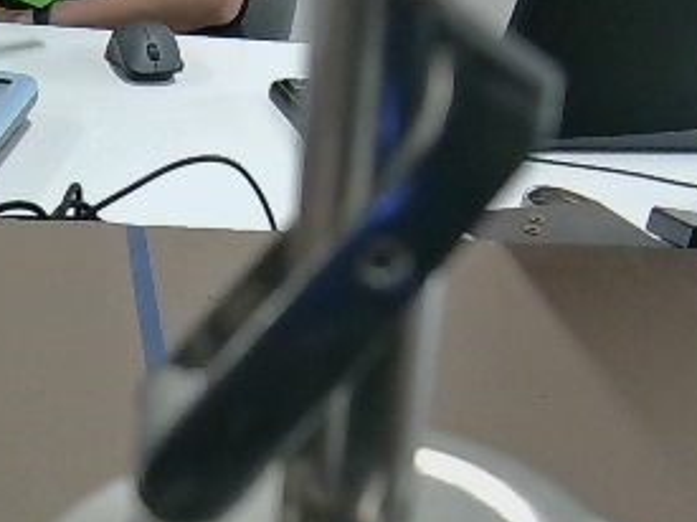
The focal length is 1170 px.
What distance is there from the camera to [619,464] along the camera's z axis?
1.657 feet

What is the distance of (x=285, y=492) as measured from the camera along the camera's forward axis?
0.473ft

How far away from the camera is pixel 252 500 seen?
6.00 inches

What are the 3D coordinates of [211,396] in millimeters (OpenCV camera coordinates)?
(-16, 15, 133)

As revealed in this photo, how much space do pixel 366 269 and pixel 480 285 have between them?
50.8 cm

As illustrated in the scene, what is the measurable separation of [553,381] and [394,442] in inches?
16.79

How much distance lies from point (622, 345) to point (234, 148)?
50.0 cm

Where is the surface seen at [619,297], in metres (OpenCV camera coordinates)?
(0.141, 0.021, 0.648)

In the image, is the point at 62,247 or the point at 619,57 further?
the point at 619,57

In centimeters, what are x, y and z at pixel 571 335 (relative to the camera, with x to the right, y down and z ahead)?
(10.9, 3.8, 60.0)

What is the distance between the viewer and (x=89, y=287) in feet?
1.82

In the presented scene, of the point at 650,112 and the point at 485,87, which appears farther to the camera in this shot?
the point at 650,112

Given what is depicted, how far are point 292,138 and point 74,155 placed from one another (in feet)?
0.69

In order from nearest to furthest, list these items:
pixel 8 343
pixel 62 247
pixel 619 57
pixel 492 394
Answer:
pixel 8 343
pixel 492 394
pixel 62 247
pixel 619 57

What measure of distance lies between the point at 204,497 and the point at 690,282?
58.0 cm

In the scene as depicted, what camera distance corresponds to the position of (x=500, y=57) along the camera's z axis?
0.411ft

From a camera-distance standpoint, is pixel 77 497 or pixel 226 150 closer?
pixel 77 497

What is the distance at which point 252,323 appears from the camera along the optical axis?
133mm

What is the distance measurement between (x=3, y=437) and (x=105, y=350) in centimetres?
8.0

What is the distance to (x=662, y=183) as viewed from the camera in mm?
1092

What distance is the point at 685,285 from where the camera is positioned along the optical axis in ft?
2.22

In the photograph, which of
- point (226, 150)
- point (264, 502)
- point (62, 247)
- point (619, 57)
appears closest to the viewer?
point (264, 502)

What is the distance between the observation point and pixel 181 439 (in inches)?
5.30
